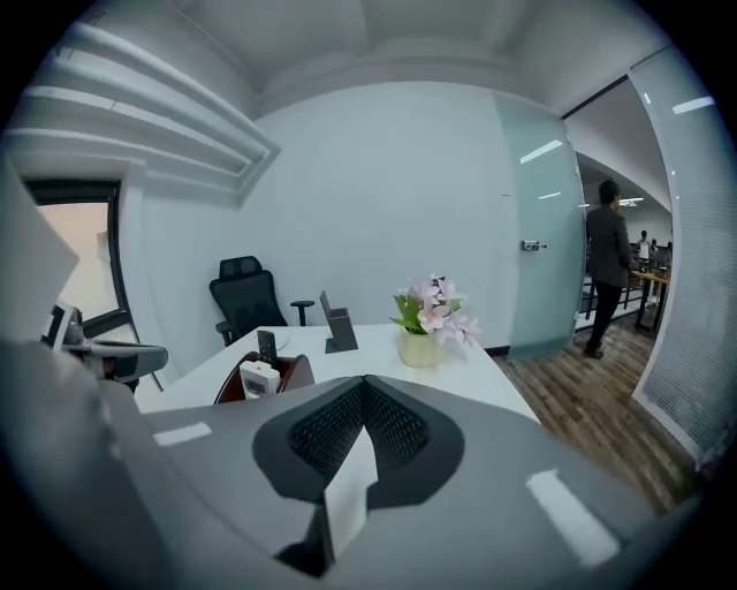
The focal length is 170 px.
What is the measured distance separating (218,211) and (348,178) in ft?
3.644

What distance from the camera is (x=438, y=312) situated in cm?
30.4

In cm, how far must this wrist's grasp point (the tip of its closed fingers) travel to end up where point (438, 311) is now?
23.9

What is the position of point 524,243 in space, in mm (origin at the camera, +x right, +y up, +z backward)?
(1156, 360, -1013)

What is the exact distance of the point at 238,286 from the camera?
118.1 centimetres

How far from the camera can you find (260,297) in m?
1.292

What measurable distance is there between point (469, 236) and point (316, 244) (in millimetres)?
1162

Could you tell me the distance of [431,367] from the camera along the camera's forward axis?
35.4cm

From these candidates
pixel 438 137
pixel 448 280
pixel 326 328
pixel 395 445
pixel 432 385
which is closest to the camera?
pixel 395 445

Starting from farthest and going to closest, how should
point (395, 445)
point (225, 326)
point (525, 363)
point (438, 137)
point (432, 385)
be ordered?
point (525, 363) → point (438, 137) → point (225, 326) → point (432, 385) → point (395, 445)

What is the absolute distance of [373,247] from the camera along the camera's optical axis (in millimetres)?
1250

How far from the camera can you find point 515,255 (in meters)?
1.111

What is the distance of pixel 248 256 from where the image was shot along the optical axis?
1.284m

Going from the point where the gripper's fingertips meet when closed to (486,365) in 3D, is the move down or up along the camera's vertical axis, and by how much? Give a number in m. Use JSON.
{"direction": "down", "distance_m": 0.108}

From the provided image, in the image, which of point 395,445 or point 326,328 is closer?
point 395,445

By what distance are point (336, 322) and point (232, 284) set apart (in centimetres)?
121.4

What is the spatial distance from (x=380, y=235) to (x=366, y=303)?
20.66 inches

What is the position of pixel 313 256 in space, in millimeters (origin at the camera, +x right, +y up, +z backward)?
(-437, 282, -1321)

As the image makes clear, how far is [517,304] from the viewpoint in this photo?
3.853 feet

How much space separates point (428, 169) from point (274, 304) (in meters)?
1.612

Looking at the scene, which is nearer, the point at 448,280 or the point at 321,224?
the point at 448,280

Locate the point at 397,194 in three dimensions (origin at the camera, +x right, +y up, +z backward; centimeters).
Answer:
(20.7, 70.7, -114.8)

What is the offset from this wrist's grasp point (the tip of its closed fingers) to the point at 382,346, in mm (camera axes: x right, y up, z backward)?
(45, -96, -357)

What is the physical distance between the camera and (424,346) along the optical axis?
1.129 ft

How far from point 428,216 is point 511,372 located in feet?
4.669

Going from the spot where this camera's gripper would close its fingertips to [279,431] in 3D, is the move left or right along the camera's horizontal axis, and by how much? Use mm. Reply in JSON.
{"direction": "left", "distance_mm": 26}

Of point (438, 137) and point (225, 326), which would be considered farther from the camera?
point (438, 137)
